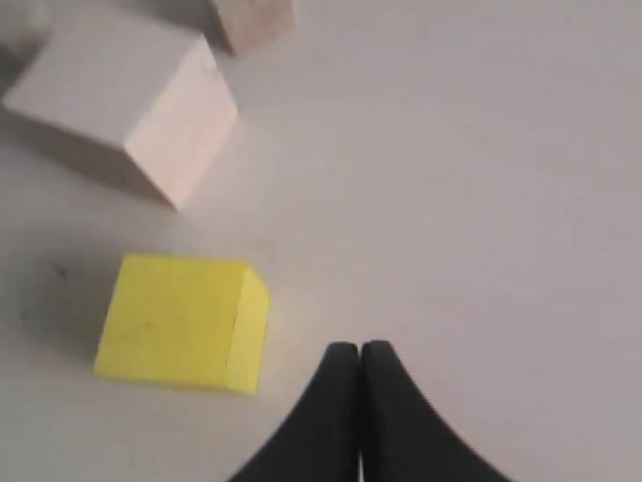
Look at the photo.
Distance between end-effector fingertips and the yellow cube seen at 186,318? 156 millimeters
Calculate the end-effector-frame translation, excluding approach, that aligns the gripper with the small wooden cube seen at 255,8. Left 63 millimeters; up 80 millimeters
What do the fingertips have to move, sideways, up/down and forward/back, to reach the wood cube seen at 121,80? Left 120 millimeters; up 43 millimeters; forward 204 millimeters
